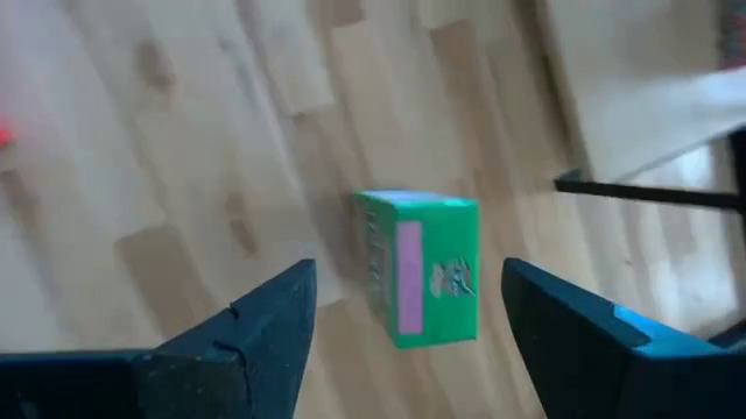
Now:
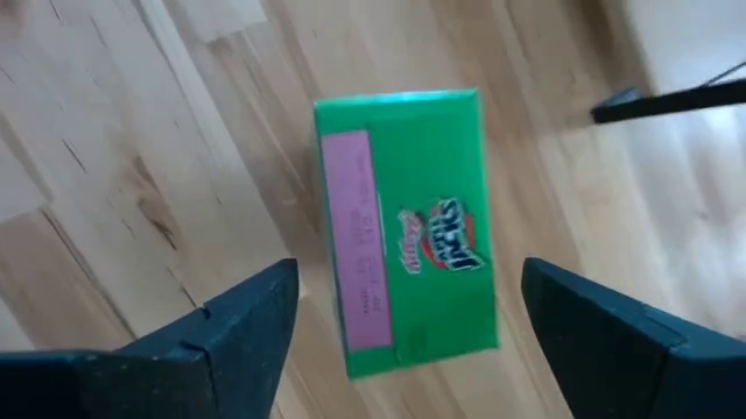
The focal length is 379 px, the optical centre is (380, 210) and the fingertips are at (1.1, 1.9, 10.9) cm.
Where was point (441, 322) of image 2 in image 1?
[448, 323]
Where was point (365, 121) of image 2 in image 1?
[420, 216]
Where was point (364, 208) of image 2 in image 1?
[416, 260]
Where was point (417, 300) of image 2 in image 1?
[438, 310]
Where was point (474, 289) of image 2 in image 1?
[467, 306]
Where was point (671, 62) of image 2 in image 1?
[607, 163]
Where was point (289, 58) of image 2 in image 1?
[347, 131]
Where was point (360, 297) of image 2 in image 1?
[409, 306]
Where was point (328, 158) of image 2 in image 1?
[400, 233]
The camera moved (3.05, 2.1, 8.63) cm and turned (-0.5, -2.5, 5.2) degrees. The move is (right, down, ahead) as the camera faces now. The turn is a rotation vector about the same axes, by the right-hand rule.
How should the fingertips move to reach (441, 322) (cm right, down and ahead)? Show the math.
Match in image 1: (448, 323)
Lens distortion: small
Corrected for the turn = (448, 323) rotated by (0.5, 2.5, -5.2) degrees = (475, 313)
Disparity in x = 475 - 441 = 34 px
Pixels from centre = 475 - 380 = 95 px
Depth = (focal length * move right - pixels from centre * move ahead) / disparity = (379 * 3.05 - 95 * 8.63) / 34 = (1155.95 - 819.85) / 34 = 336.1 / 34 = 9.9 cm
Right of the camera = (x - centre x) * depth / focal length = (441 - 380) * 9.9 / 379 = 1.6 cm
Down from the camera = (y - centre y) * depth / focal length = (322 - 210) * 9.9 / 379 = 2.9 cm
From the fingertips = (right, down, depth) - fingertips = (1.6, 2.9, 9.9) - (1.1, 1.9, 10.9) = (0.5, 1.0, -1.0) cm
Would the fingertips close on that exact spot? yes
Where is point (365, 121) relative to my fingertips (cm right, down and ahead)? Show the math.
Match in image 1: (420, 216)
Lens distortion: small
Corrected for the turn = (420, 216) rotated by (0.5, 2.5, -5.2) degrees = (437, 208)
Disparity in y = 208 - 121 = 87 px
Pixels from centre = 208 - 210 = -2 px
Depth = (focal length * move down - pixels from centre * move ahead) / disparity = (379 * 2.1 - (-2) * 8.63) / 87 = (795.9 - (-17.26)) / 87 = 813.16 / 87 = 9.3 cm
Right of the camera = (x - centre x) * depth / focal length = (365 - 380) * 9.3 / 379 = -0.4 cm
Down from the camera = (y - centre y) * depth / focal length = (121 - 210) * 9.3 / 379 = -2.2 cm
From the fingertips = (right, down, depth) - fingertips = (-0.4, -2.2, 9.3) - (1.1, 1.9, 10.9) = (-1.5, -4.1, -1.6) cm
Would the fingertips close on that exact spot? no
